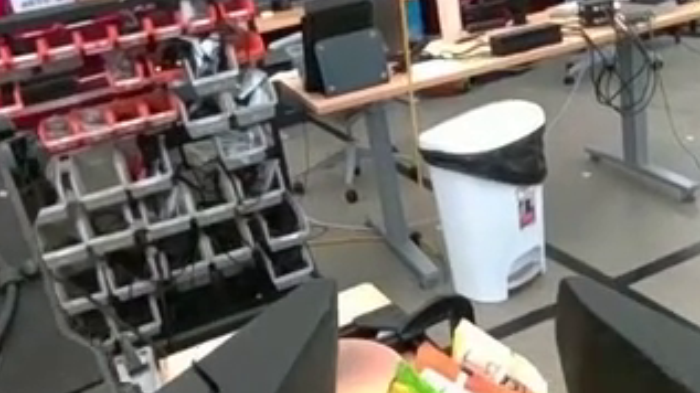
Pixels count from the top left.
Q: Pixel [9, 173] is less than 0.9 metres from camera, true?
(A) Yes (B) No
A: A
Q: How far into the scene is pixel [559, 157], counting from the camera?
(A) 2.04 metres (B) 11.06 metres (C) 6.30 metres (D) 3.58 metres
A: D
Q: What's the camera depth reading for pixel [162, 312]?
(A) 2.41 metres (B) 1.18 metres
A: A
Q: How much farther from the viewer is pixel [575, 153] than pixel [102, 325]?
(A) 1.96 metres (B) 0.75 metres (C) 0.46 metres (D) 1.21 metres
A: D
Q: Quick one: depth of pixel [475, 29]?
(A) 1.38 metres (B) 2.92 metres (C) 13.01 metres (D) 6.16 metres
A: B
Q: Determine whether pixel [133, 7] is located at a distance greater than 1 metre from the camera.
(A) Yes (B) No
A: A
